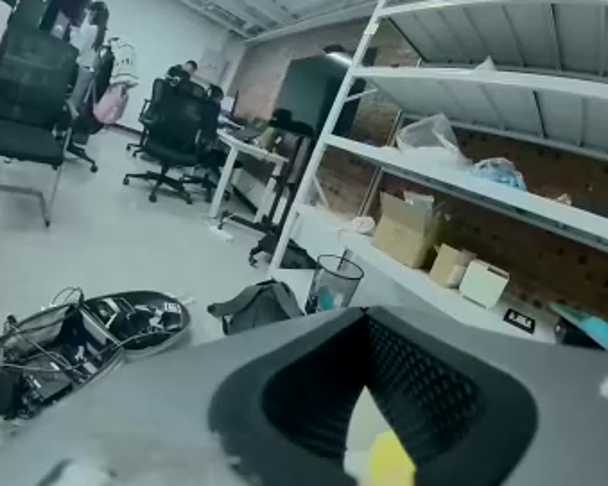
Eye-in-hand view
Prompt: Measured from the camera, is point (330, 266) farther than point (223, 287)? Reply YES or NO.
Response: NO

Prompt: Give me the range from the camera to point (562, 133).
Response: Approximately 0.8 m.

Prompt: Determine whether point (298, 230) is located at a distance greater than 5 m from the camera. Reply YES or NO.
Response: NO

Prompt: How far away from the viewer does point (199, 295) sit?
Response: The depth is 1.4 m.

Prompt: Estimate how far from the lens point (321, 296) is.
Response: I'd estimate 1.3 m.

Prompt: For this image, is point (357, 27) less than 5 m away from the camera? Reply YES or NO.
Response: YES

